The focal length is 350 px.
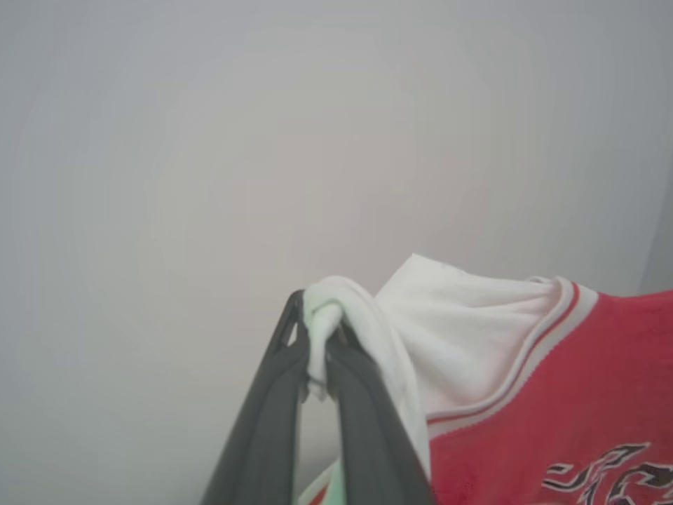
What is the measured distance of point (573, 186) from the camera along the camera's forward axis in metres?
0.447

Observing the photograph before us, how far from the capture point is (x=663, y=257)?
0.493 meters

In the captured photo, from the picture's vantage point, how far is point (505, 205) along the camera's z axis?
45.4cm

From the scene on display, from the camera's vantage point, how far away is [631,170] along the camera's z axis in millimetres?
451

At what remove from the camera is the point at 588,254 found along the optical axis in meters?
0.468

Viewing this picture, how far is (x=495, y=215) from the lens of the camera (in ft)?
1.491
